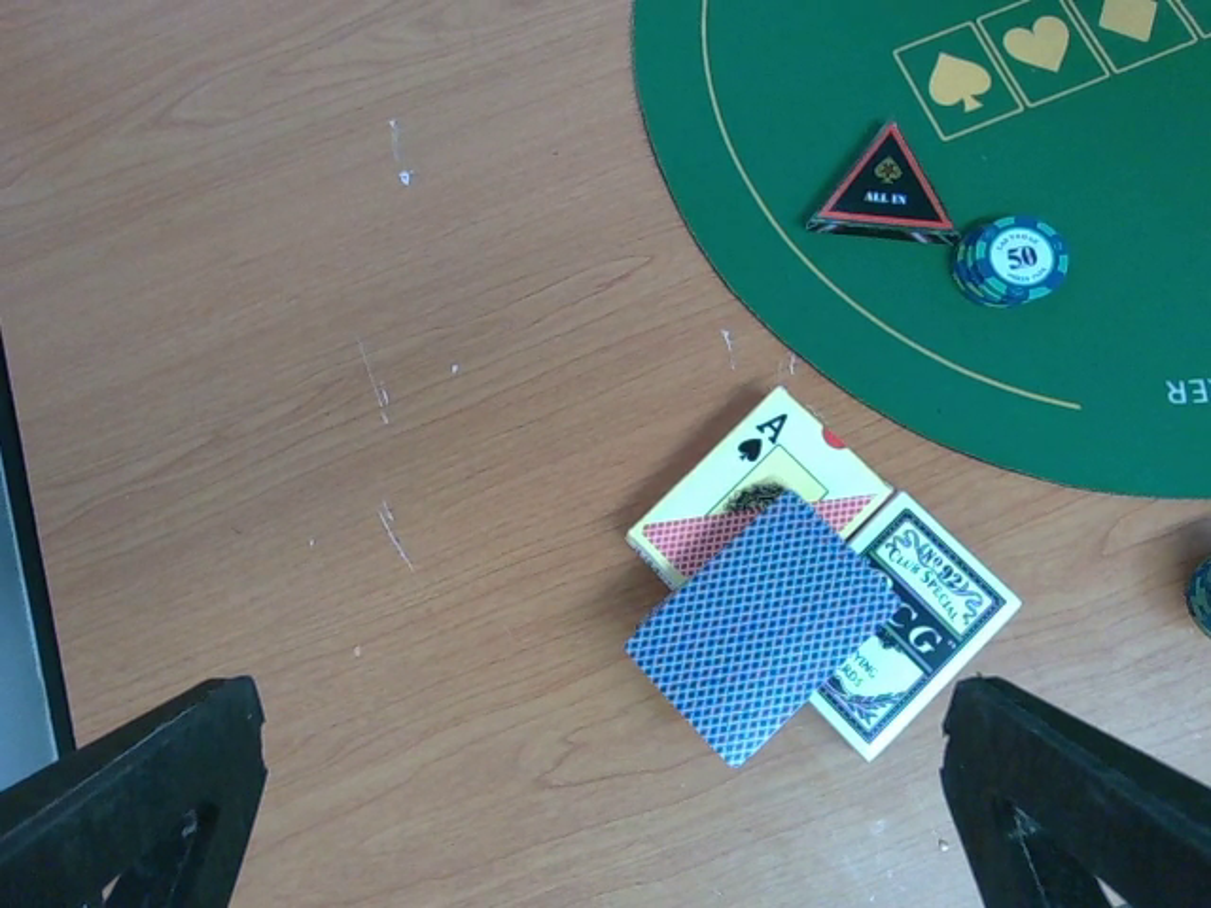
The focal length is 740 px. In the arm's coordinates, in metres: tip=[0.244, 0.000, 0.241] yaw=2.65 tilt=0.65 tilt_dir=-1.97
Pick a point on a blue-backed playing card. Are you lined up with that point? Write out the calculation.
Blue-backed playing card: pixel (738, 647)
Going straight down, the gripper lands at: (638, 655)
Error right in the image ~ 0.038 m
Error up in the image ~ 0.003 m
Image right, in the arm's axes = (cos(yaw), sin(yaw)) = (cos(2.65), sin(2.65)) = (-0.882, 0.472)
Image up, in the arm's axes = (-sin(yaw), cos(yaw)) = (-0.472, -0.882)
Move = error right * image right + error up * image up = 0.038 * (-0.882, 0.472) + 0.003 * (-0.472, -0.882) = (-0.035, 0.015) m
New position = tip + move = (0.244, 0.000) + (-0.035, 0.015) = (0.209, 0.015) m
Length of the move = sqrt((-0.035)**2 + 0.015**2) = 0.038 m
Lined up (within 0.02 m)? 0.038 >= 0.02, so no
